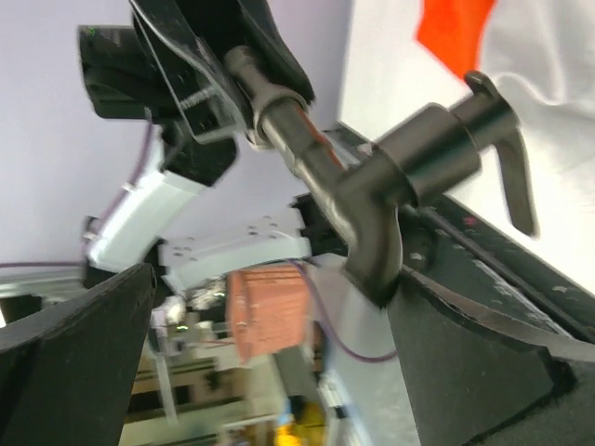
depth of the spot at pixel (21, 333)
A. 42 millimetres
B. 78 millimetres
B
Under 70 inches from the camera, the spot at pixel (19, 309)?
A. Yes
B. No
A
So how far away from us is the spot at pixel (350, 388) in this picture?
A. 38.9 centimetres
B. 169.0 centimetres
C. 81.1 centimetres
C
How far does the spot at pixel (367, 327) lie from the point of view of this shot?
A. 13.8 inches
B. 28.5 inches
B
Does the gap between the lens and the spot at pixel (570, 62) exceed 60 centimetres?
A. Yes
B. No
B
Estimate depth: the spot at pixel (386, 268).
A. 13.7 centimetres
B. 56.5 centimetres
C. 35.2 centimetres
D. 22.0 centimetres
A
